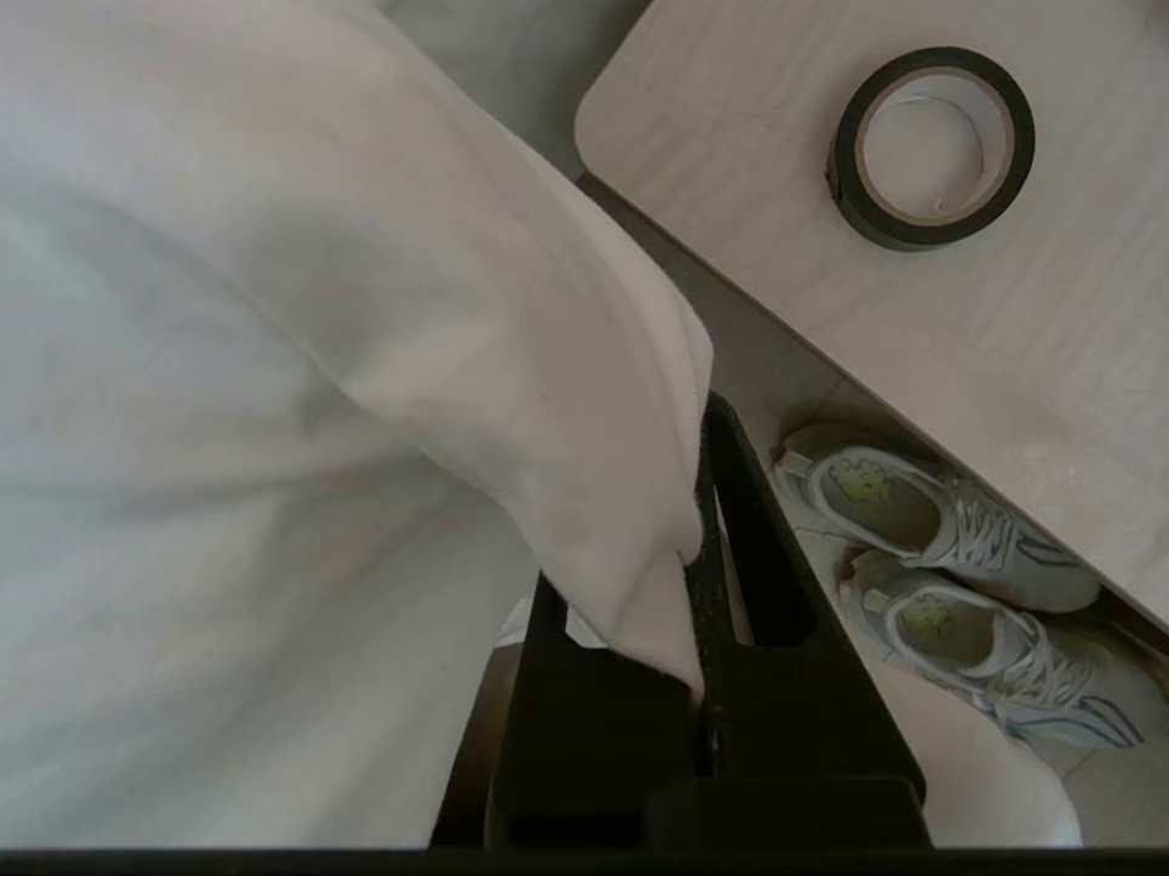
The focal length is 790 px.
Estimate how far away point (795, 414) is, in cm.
85.4
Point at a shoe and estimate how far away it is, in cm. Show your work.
Pixel: (896, 501)
Endpoints: (784, 446), (1092, 600)
Size in pixels = sqrt((1092 - 784)**2 + (600 - 446)**2) = 344 px
Real size ~ 35.5 cm
Depth = focal length * real size / size in pixels = 790 * 35.5 / 344 = 81.5 cm
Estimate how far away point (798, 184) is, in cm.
27.8
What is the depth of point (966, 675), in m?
0.769
